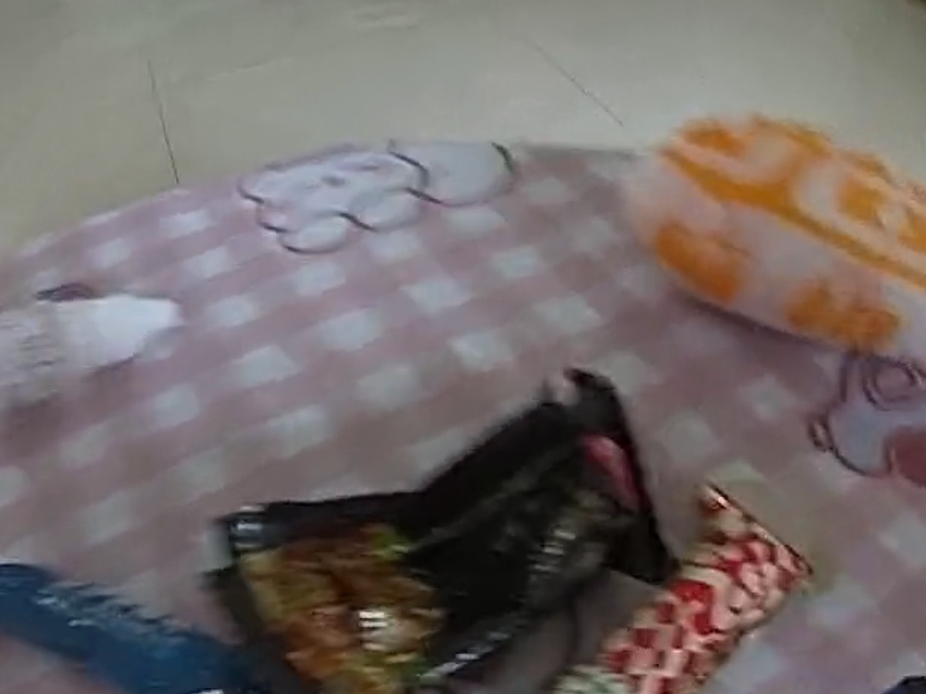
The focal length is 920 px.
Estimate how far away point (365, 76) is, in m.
1.712
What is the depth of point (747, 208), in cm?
18.7
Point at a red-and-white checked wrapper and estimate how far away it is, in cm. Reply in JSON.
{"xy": [684, 639], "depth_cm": 16.1}
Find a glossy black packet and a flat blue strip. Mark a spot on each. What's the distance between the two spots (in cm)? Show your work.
Glossy black packet: at (442, 564), depth ≈ 16.9 cm
Flat blue strip: at (69, 632), depth ≈ 15.4 cm
Difference in the image plane ≈ 7.3 cm
Depth difference = 16.9 - 15.4 = 1.5 cm
Straight-line distance = √(difference in the image plane² + depth difference²) = √(7.3² + 1.5²) = 7.5 cm
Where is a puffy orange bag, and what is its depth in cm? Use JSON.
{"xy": [878, 251], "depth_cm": 18.8}
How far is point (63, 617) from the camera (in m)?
0.155
